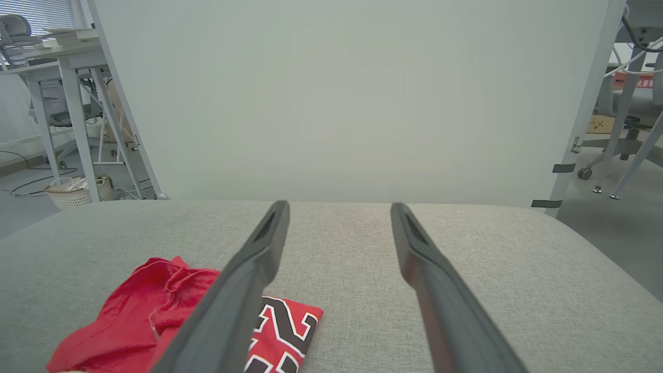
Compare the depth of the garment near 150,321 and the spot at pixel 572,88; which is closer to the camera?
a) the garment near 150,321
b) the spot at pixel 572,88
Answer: a
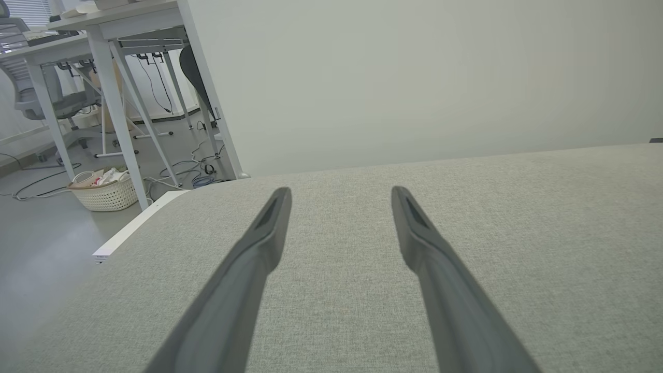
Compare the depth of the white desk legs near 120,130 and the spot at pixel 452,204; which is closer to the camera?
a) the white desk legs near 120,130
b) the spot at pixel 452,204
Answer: b
